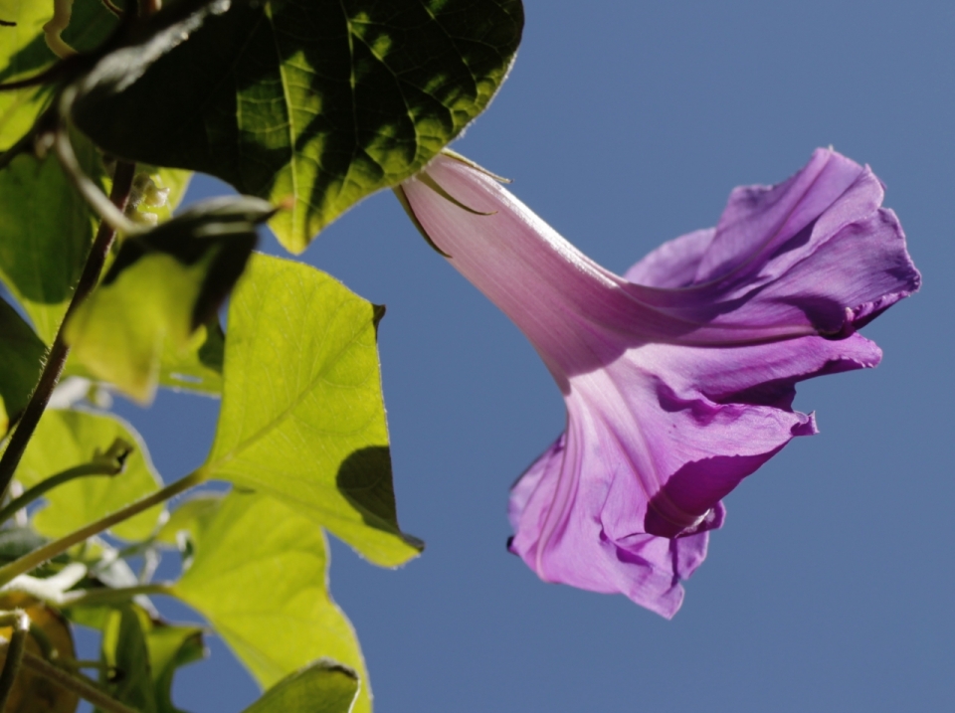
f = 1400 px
how far away is the flower trumpet tube near (671, 357) from the backlit green leaf near (309, 404) 4.5 cm
Which is closer to where the photo was taken from, pixel (239, 546) or pixel (43, 612)? pixel (43, 612)
Estimate how far from the lens pixel (267, 380) is. 17.5 cm
Tell me the distance from the viewpoint to the backlit green leaf near (309, 404). 17.1 cm
Of pixel (133, 371) and the flower trumpet tube, which is a longer way from the camera? the flower trumpet tube
In three-dimensional space, how far apart are pixel (239, 546) and pixel (267, 380)? 5.0 cm
